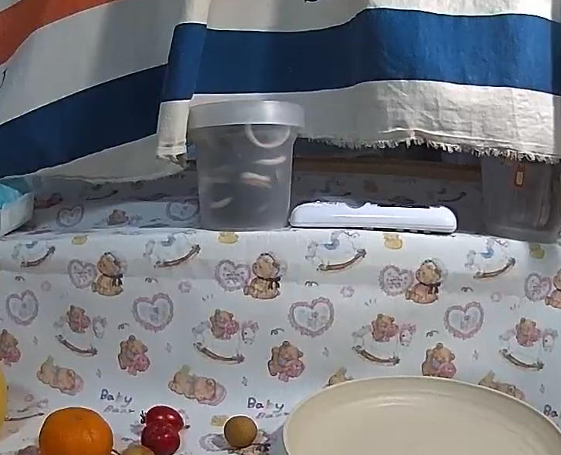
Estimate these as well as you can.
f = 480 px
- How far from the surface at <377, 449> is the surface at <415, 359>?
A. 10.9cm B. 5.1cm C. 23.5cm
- A. 10.9cm
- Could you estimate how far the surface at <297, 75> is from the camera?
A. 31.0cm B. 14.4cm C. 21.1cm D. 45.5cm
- D. 45.5cm
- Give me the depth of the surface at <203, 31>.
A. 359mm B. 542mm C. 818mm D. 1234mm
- A. 359mm
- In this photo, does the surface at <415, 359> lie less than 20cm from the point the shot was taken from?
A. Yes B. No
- B. No
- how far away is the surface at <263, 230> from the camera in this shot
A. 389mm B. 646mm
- A. 389mm
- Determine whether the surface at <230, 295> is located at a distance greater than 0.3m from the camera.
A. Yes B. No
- A. Yes
